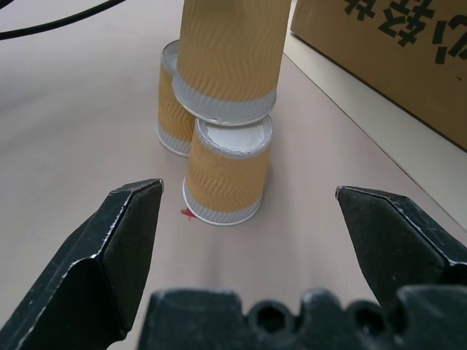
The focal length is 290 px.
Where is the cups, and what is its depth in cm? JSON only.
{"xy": [224, 175], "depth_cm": 19.2}
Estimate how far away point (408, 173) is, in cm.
29.9
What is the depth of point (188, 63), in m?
0.166
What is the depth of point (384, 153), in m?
0.313
